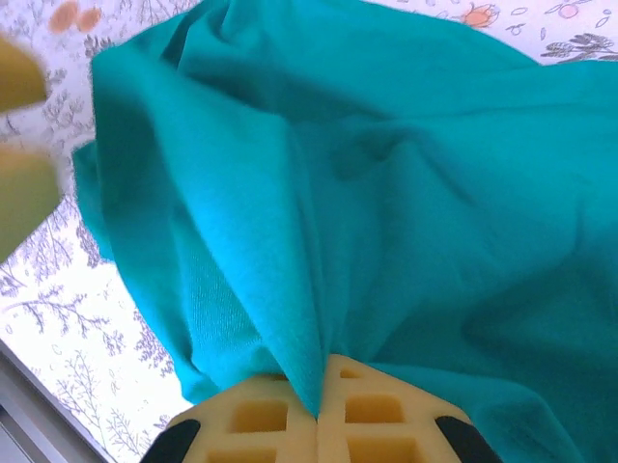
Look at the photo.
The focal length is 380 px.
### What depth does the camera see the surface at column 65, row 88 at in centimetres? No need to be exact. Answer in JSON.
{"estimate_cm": 35}

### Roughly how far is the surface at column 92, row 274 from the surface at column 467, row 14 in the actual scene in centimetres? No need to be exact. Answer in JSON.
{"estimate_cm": 31}

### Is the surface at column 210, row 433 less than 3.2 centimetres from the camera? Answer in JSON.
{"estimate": false}

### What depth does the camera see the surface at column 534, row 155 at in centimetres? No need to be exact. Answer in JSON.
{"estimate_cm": 18}

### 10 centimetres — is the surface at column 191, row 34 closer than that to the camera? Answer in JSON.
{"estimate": false}

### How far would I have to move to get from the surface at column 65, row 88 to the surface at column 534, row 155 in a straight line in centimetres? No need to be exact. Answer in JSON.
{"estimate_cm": 39}

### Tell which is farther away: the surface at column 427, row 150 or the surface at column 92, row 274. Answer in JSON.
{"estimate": "surface at column 92, row 274"}

